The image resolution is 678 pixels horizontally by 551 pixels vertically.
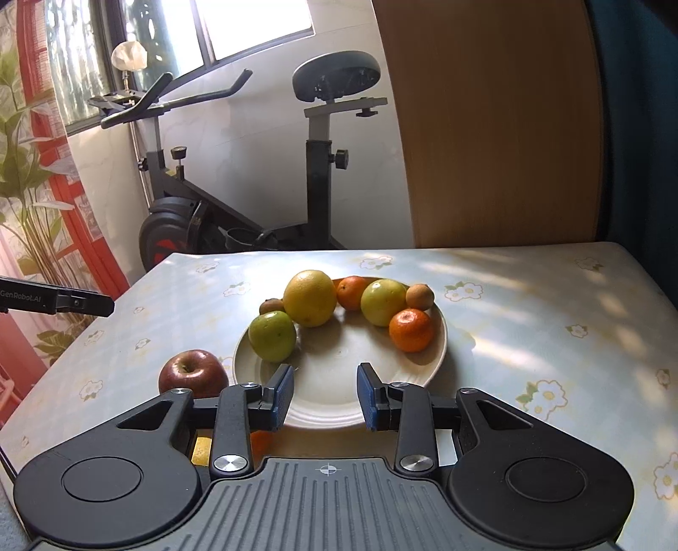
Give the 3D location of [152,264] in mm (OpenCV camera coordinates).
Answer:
(-721, -131, 1168)

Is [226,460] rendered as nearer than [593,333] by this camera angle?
Yes

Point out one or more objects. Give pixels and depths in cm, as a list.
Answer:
- exercise bike (318, 187): 81.2 cm
- wooden panel (487, 127): 34.1 cm
- cream plate (339, 394): 25.8 cm
- yellow grapefruit (309, 298): 31.2 cm
- red apple (193, 373): 24.3 cm
- green apple (272, 336): 28.8 cm

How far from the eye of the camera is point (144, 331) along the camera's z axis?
42.0 cm

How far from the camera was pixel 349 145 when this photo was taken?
991 mm

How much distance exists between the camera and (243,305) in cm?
41.7

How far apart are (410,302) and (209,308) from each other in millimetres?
288

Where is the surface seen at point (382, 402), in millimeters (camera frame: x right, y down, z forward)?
(19, 34, 97)

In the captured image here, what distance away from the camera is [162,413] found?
7.6cm

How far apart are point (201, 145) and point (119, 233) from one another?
525mm

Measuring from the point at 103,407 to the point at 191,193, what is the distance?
0.821 metres

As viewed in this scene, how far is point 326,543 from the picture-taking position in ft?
0.125

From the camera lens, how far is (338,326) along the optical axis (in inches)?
13.06

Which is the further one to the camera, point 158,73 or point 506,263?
point 158,73

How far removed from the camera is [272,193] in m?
1.178

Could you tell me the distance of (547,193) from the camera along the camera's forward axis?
362 mm

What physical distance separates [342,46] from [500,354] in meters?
1.010

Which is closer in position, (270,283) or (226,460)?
(226,460)
